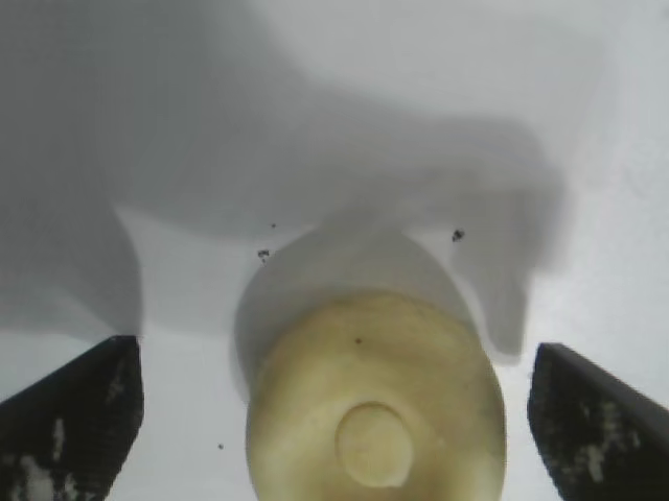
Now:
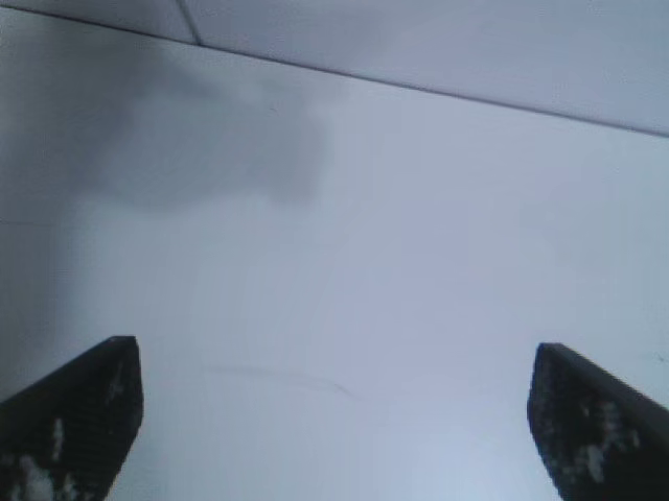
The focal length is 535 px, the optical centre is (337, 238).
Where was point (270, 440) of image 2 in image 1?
[262, 21]
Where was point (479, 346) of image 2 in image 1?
out of view
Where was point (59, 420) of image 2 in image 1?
on the gripper
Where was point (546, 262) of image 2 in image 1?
out of view
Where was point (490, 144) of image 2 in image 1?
out of view
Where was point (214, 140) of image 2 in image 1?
out of view
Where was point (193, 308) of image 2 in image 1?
out of view
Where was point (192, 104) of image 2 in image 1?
out of view
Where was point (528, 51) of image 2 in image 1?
out of view
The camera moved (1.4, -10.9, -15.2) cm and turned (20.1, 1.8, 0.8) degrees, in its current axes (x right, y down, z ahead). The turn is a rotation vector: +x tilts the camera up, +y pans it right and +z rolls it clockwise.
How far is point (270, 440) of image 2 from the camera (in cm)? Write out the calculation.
Match in image 1: (262, 21)
Lens distortion: small
With the camera's turn undone = (262, 21) rotated by (-20.1, -1.8, -0.8) degrees = (249, 220)
Shift in y = 220 - 440 = -220 px
Pixels from centre = 220 - 238 = -18 px
Depth = (focal length * move down - pixels from centre * move ahead) / shift = (535 * (-10.9) - (-18) * (-15.2)) / (-220) = (-5831.5 - 273.6) / (-220) = -6105.1 / (-220) = 27.8 cm
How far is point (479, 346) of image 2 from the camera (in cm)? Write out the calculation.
Match in image 1: out of view, so can't triangulate
Depth ≈ 29.1 cm
